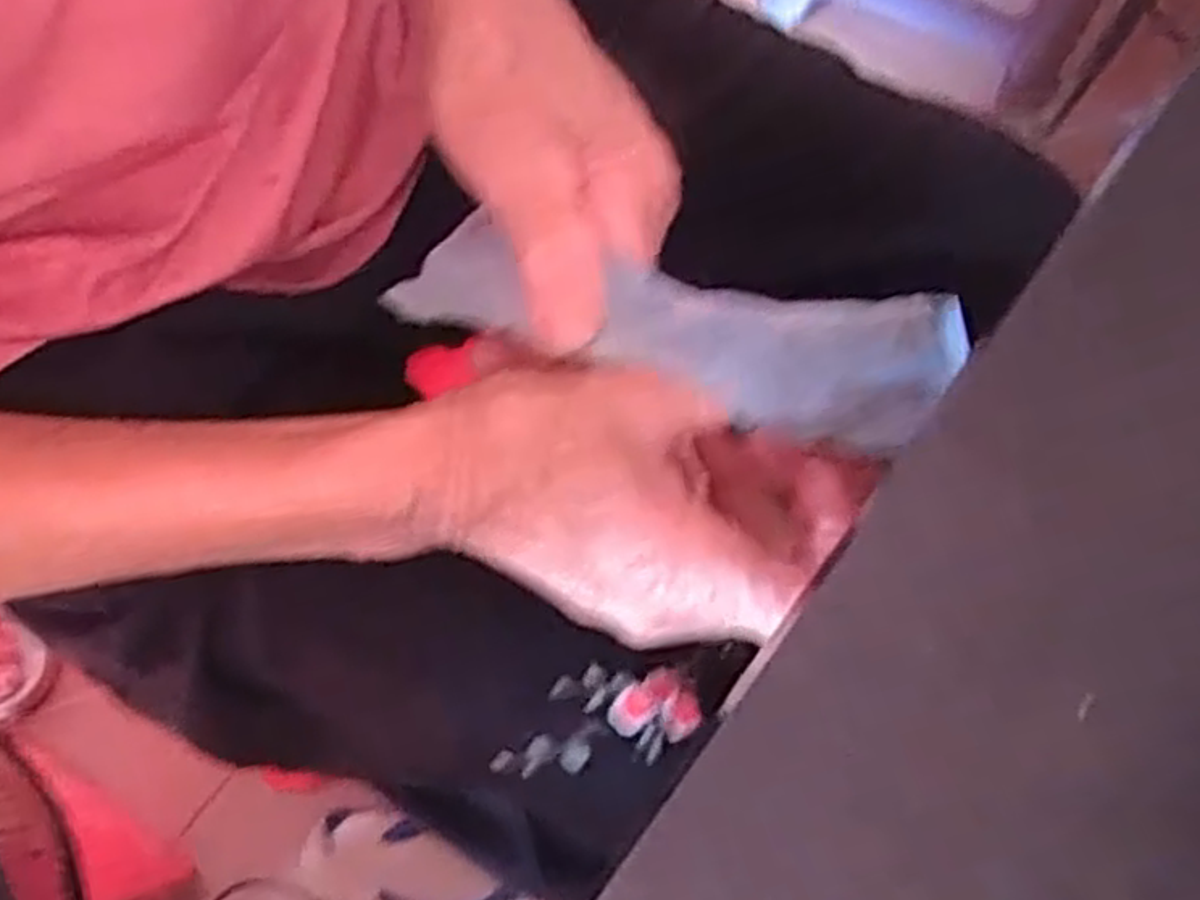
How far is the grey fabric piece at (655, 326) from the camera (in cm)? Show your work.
Edges: (385, 293), (946, 389)
Actual span ~ 16.4 cm
Span in the image = sqrt((946 - 385)**2 + (389 - 293)**2) = 569 px
Focal length ~ 1100 px
Distance from the camera = focal length * actual span / span in the image = 1100 * 16.4 / 569 = 31.7 cm
